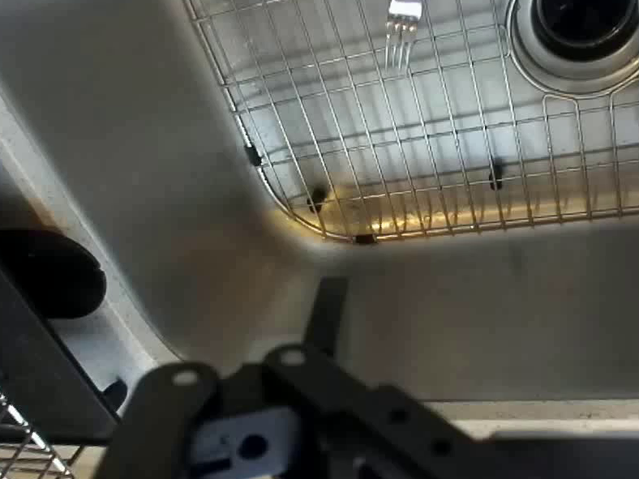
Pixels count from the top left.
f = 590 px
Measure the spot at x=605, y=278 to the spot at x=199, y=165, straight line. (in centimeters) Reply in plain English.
Measured in 3D, the distance from the spot at x=605, y=278 to the spot at x=199, y=165 is 37.4 cm.

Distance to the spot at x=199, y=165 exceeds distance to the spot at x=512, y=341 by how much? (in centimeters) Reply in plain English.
Taking the spot at x=512, y=341 as the reference, the spot at x=199, y=165 is farther away by 10.2 cm.

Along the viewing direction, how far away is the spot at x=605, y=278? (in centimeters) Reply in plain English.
From where the picture was taken, the spot at x=605, y=278 is about 47.6 cm away.

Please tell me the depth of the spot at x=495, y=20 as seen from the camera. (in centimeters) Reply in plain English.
Seen from the camera, the spot at x=495, y=20 lies at a depth of 47.1 cm.

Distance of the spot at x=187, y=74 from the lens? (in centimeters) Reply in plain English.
The spot at x=187, y=74 is at a depth of 55.6 cm.

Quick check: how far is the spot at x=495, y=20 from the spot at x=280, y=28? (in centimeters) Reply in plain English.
In the real scene, the spot at x=495, y=20 and the spot at x=280, y=28 are separated by 19.1 cm, point to point.

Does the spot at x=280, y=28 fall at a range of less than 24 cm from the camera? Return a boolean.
false

